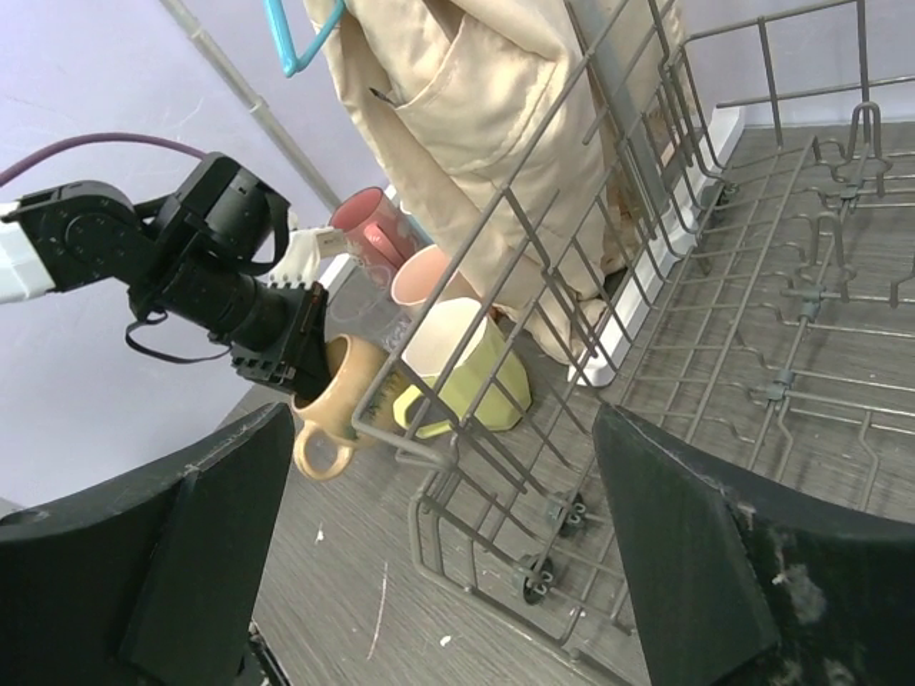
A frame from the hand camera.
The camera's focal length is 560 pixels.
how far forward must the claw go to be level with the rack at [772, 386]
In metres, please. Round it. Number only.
0.16
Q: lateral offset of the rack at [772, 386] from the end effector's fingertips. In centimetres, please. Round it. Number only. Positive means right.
24
